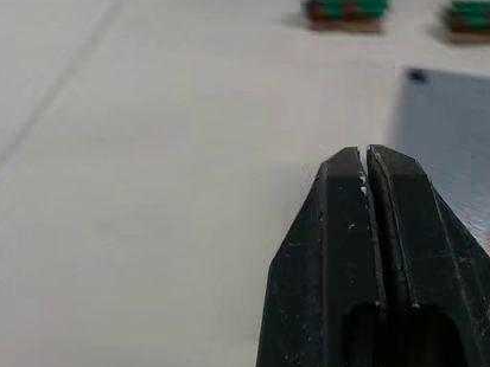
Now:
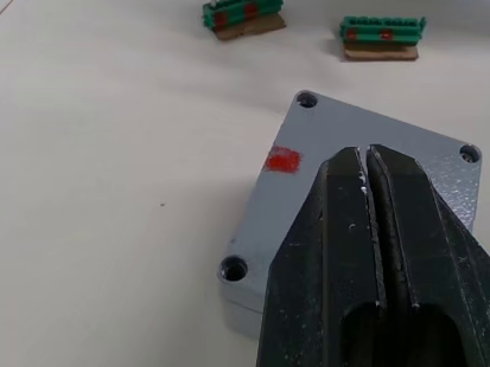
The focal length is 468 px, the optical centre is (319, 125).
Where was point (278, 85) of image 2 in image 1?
[383, 72]
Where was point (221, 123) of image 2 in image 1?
[330, 110]
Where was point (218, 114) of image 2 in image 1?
[326, 101]
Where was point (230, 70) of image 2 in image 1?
[335, 58]
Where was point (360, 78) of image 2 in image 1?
[466, 62]
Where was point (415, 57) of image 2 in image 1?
out of view
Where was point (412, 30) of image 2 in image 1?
out of view
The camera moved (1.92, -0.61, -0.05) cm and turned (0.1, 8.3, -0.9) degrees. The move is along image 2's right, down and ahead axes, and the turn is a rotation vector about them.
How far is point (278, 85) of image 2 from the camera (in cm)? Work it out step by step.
Match in image 1: (383, 72)
Lens distortion: small
Without the rotation = (383, 72) rotated by (-0.1, -8.3, 0.9) degrees = (316, 74)
Parallax in x = 316 - 278 = 38 px
Pixels from centre = 316 - 319 = -3 px
Depth = (focal length * move right - pixels from centre * move ahead) / parallax = (468 * 1.92 - (-3) * (-0.05)) / 38 = (898.56 - 0.15) / 38 = 898.41 / 38 = 23.6 cm
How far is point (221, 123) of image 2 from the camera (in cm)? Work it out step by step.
Match in image 1: (330, 110)
Lens distortion: small
Without the rotation = (330, 110) rotated by (-0.1, -8.3, 0.9) degrees = (262, 110)
Parallax in x = 262 - 221 = 41 px
Pixels from centre = 262 - 319 = -57 px
Depth = (focal length * move right - pixels from centre * move ahead) / parallax = (468 * 1.92 - (-57) * (-0.05)) / 41 = (898.56 - 2.85) / 41 = 895.71 / 41 = 21.8 cm
